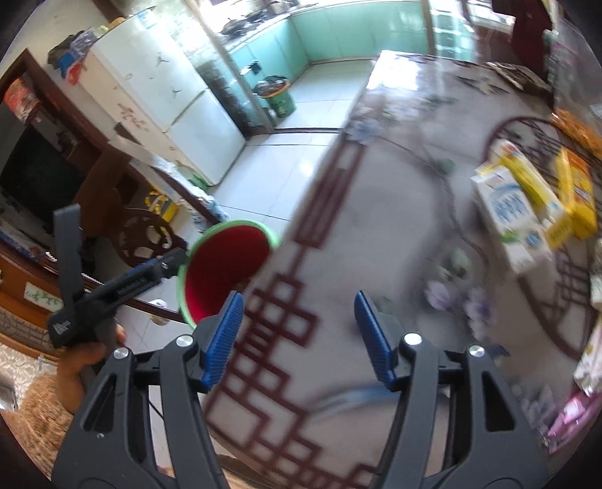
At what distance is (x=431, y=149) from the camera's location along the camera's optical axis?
0.275 m

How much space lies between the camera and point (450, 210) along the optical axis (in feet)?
0.752

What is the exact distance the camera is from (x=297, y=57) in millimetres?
2044

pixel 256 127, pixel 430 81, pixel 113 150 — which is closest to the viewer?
pixel 430 81

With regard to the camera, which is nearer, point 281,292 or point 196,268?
point 281,292

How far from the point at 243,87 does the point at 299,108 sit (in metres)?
0.592

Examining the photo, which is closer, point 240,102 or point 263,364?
point 263,364

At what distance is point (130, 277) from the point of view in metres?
0.149

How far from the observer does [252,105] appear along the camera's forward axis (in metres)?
1.534

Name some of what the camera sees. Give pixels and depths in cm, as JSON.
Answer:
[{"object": "fridge", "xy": [169, 102], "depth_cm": 112.0}]

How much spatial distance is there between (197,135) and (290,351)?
62.78 inches

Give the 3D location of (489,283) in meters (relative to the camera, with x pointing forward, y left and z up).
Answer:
(0.177, -0.197, -0.049)

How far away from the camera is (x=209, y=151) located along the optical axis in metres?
1.527

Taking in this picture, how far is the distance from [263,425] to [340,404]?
3.63 inches

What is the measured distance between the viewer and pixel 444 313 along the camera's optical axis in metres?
0.186

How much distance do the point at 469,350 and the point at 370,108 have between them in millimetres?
409

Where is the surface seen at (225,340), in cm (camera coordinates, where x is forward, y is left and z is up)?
(8.6, 3.1, -4.4)

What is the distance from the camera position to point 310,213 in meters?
0.299
